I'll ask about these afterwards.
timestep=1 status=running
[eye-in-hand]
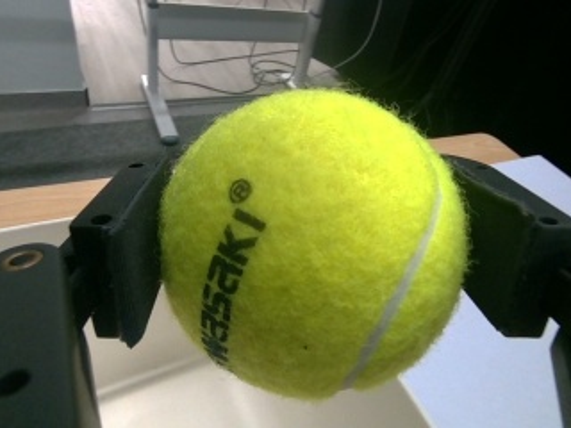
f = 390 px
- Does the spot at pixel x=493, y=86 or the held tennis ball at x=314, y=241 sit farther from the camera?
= spot at pixel x=493, y=86
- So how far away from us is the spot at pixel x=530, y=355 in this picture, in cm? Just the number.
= 35.9
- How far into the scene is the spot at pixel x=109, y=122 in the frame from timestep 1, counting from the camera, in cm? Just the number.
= 160.1
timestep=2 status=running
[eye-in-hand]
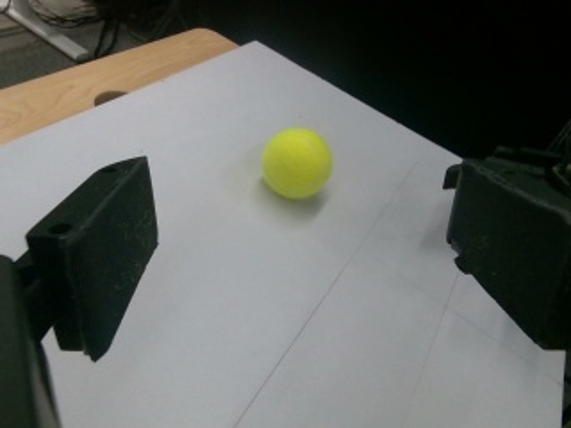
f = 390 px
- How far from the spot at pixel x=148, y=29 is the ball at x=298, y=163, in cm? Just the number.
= 185.2
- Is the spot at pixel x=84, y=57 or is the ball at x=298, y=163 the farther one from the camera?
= spot at pixel x=84, y=57
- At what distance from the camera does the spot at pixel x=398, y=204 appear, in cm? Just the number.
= 42.9
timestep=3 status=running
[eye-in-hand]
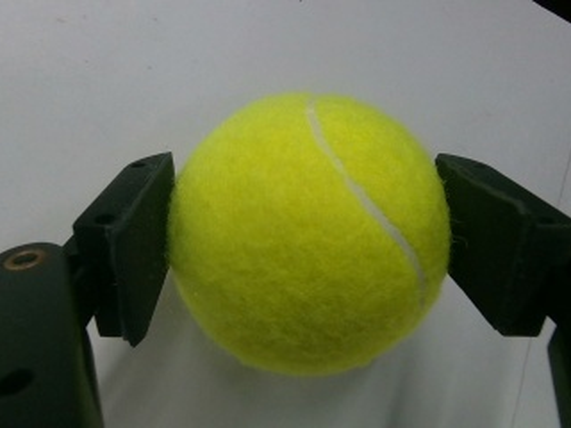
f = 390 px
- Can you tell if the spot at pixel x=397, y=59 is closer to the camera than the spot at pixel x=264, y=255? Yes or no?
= No
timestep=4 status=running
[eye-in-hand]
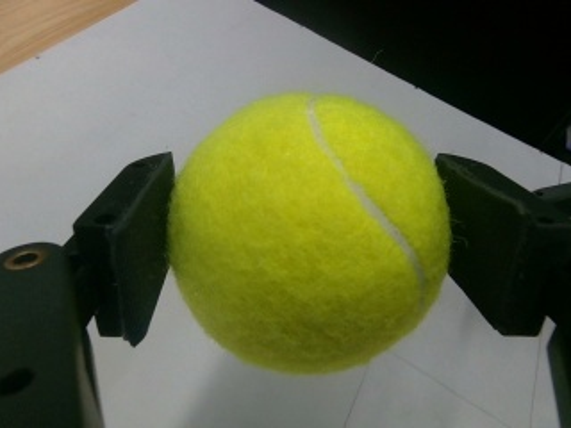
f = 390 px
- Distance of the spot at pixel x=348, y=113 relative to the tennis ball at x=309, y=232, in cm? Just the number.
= 3.0
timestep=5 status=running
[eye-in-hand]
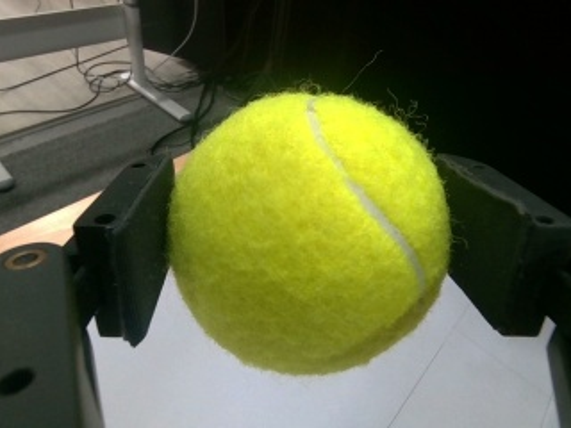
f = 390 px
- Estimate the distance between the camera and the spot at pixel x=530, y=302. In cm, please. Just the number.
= 8.3
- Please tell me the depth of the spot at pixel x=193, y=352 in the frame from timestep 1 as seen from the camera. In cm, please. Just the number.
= 28.3
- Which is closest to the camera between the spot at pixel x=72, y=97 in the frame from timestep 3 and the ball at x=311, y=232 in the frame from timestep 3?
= ball at x=311, y=232 in the frame from timestep 3
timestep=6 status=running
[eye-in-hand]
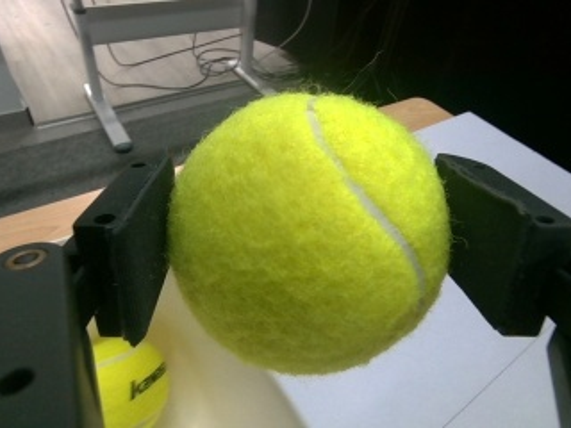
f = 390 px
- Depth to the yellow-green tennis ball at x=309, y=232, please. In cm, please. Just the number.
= 7.7
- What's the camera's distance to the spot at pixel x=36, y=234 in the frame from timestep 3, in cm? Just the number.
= 11.4
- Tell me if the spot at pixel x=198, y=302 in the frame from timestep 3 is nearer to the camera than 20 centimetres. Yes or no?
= Yes
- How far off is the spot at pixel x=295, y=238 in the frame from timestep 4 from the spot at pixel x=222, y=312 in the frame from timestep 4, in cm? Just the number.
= 2.5
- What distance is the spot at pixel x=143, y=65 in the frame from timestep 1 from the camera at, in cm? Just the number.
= 201.0
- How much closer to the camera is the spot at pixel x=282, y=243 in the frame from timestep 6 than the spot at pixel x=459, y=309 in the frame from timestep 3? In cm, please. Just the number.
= 6.1
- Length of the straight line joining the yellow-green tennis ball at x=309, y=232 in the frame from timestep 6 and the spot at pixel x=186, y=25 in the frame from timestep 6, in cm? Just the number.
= 199.0
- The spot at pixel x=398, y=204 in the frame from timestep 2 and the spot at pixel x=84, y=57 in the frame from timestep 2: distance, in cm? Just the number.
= 162.0
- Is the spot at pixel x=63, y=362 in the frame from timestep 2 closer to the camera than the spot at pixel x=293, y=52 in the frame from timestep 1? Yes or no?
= Yes
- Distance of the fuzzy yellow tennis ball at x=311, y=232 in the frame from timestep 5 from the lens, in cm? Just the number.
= 7.7
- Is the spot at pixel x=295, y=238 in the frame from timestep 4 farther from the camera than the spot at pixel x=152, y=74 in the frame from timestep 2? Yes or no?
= No
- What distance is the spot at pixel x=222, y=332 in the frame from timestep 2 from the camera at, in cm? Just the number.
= 27.6
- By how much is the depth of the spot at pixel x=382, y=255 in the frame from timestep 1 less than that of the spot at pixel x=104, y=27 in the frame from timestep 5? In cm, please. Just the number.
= 163.8
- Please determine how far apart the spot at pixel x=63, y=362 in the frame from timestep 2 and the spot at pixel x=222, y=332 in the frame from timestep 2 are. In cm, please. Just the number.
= 10.1
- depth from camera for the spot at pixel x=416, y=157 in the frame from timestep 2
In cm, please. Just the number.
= 50.1
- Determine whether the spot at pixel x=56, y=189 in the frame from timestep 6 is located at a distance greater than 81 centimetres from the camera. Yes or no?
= Yes
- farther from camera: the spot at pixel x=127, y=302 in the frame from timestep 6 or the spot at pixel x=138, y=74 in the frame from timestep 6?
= spot at pixel x=138, y=74 in the frame from timestep 6
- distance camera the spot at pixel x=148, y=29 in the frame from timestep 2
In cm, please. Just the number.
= 184.6
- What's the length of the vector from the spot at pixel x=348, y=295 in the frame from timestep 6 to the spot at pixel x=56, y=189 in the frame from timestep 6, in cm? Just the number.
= 150.4
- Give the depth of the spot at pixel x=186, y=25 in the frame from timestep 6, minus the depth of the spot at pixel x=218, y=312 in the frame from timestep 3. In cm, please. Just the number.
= 171.3
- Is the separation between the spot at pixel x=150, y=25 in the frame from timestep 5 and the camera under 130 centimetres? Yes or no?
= No
